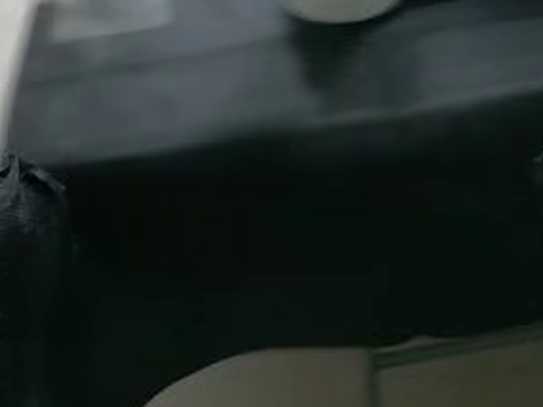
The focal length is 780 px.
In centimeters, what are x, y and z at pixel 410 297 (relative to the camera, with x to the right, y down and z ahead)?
(5.5, 3.7, 31.6)

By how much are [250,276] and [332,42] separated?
4.12 inches

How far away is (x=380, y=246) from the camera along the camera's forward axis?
0.304 metres

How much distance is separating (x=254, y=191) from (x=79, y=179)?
2.55 inches

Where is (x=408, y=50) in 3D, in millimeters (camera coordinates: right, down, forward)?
(56, -63, 314)

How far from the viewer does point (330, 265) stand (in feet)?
1.007

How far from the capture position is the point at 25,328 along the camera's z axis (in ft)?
0.295

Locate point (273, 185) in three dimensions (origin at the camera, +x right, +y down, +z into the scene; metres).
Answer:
(0.001, -0.007, 0.291)

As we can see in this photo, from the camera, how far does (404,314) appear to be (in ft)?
1.052

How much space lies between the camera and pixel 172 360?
1.052 ft

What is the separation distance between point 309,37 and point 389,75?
47mm

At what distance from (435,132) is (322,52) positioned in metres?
0.066

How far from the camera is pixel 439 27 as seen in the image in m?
0.325

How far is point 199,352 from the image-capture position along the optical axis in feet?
1.054

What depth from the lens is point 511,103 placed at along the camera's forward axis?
11.16 inches

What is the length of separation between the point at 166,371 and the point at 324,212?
0.307 ft

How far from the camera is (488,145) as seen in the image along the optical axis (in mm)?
286

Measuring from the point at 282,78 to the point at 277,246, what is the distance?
6.7 cm
